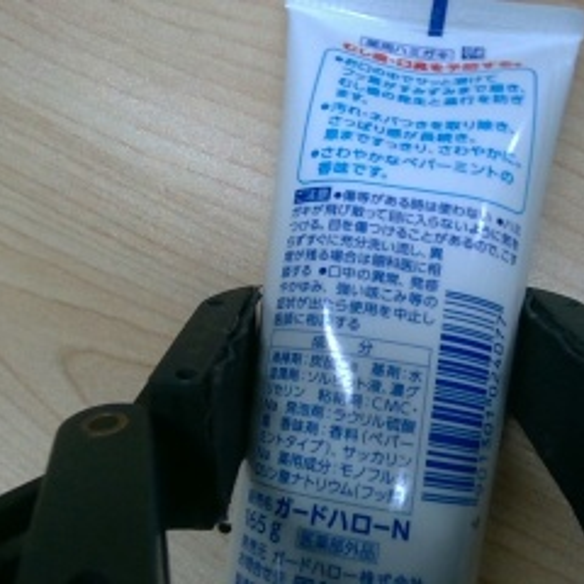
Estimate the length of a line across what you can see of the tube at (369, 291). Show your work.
Physical size ≈ 4.2 cm
Endpoints: (267, 280), (521, 308)
Size in pixels = √((521 - 267)² + (308 - 280)²) = 256 px
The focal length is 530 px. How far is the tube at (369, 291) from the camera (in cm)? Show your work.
Distance from the camera = focal length × physical size / size in pixels = 530 × 4.2 / 256 = 8.7 cm
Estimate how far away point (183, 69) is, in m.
0.120
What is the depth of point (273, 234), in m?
0.096
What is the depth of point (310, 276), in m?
0.087
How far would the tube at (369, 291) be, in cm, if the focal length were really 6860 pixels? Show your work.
Distance from the camera = focal length × physical size / size in pixels = 6860 × 4.2 / 256 = 112.5 cm
